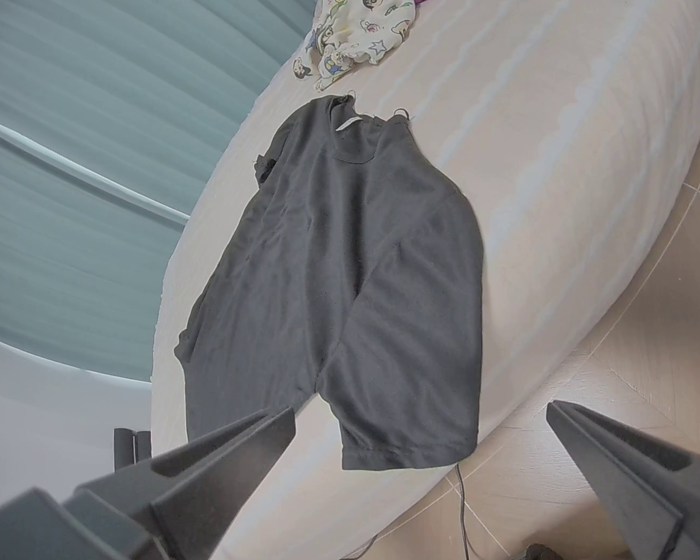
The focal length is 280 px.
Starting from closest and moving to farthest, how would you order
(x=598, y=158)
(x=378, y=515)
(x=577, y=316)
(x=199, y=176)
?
(x=598, y=158), (x=577, y=316), (x=378, y=515), (x=199, y=176)

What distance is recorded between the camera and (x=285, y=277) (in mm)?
317

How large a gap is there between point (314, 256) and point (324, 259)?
0.018 meters

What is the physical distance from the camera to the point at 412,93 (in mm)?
263

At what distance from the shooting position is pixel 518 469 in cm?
44.4

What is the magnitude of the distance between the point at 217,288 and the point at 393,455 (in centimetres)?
43.0

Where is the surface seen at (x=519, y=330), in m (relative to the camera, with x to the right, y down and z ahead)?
(0.105, 0.033, 0.152)

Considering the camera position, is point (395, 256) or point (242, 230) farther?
point (242, 230)

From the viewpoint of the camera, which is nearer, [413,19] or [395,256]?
[395,256]

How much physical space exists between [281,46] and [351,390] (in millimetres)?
1827

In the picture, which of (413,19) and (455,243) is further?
(413,19)

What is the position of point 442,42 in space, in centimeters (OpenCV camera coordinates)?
(9.8, -28.9, 25.7)

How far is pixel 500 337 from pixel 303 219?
25.3 centimetres

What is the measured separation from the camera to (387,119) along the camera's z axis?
253 millimetres

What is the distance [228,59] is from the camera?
1245 millimetres

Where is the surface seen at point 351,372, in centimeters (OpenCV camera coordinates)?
(0.0, 6.6, 19.7)

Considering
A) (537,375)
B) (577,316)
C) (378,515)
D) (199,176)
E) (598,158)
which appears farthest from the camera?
(199,176)

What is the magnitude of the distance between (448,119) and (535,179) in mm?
109

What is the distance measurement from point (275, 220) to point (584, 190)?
1.190 feet

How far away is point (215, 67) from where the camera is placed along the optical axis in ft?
4.095

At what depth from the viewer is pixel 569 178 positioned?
128 mm

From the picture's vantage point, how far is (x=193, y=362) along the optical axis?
20.32 inches

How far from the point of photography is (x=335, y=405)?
0.649ft
